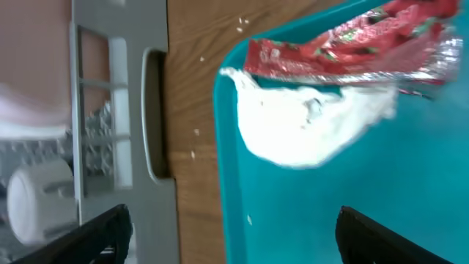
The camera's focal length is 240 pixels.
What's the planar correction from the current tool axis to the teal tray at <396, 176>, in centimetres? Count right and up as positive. [11.3, -2.5]
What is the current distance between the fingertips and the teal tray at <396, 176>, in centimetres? 13.2
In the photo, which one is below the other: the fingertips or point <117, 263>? point <117, 263>
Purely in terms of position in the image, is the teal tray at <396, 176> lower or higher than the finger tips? higher
